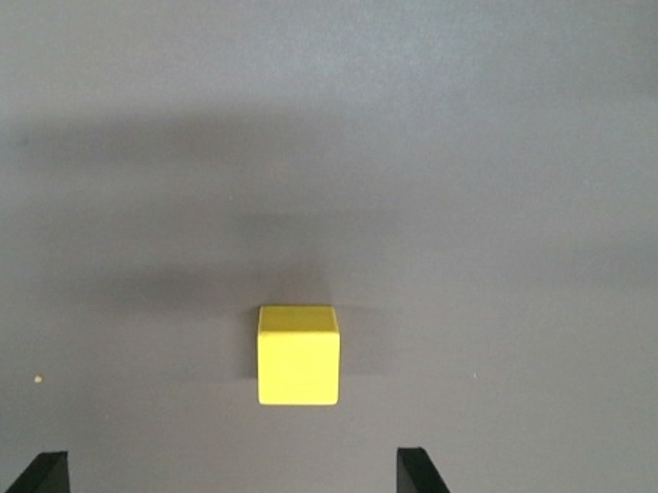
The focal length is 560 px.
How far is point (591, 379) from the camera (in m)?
0.389
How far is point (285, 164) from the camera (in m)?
0.353
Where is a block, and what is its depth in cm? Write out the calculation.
Pixel: (298, 353)
Opposite edges: (298, 304), (298, 404)
Size in pixels = 404 - 304 = 100 px
Real size ~ 6.6 cm
Distance from the camera = focal length * real size / size in pixels = 560 * 6.6 / 100 = 37.0 cm
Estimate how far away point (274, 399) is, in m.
0.348
